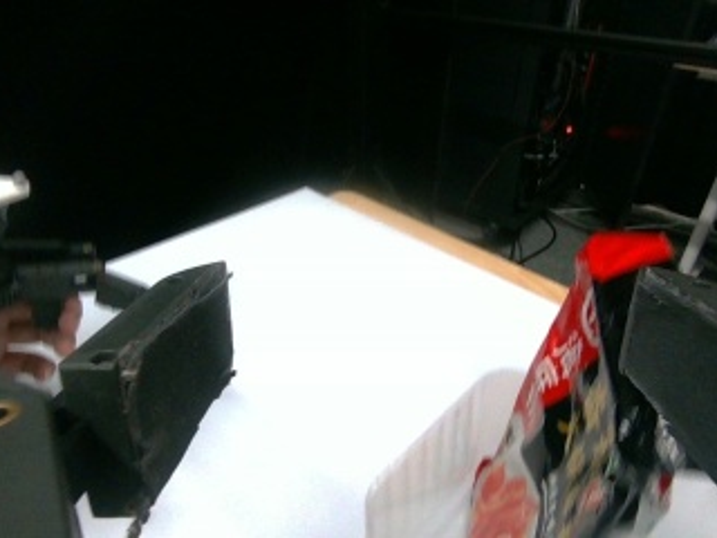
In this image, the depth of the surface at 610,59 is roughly 193 cm.
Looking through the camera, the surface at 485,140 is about 171 cm away.
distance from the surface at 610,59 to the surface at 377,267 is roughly 190 cm
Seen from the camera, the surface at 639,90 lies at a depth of 191 cm.
